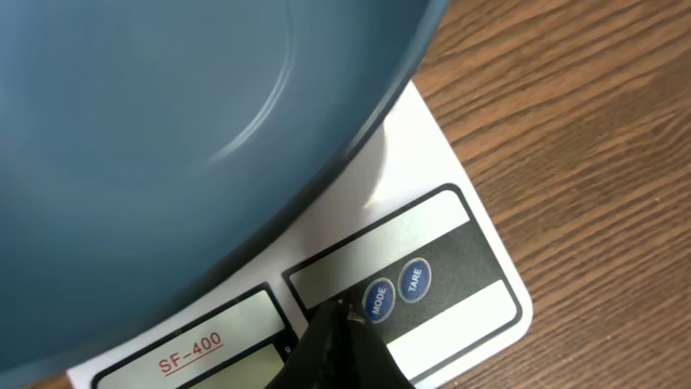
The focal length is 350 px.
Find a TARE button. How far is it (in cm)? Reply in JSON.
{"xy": [416, 280], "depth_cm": 12.3}
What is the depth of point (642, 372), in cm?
13.6
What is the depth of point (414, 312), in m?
0.123
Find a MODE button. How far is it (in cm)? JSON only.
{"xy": [377, 299], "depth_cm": 12.2}
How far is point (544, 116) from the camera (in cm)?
14.8
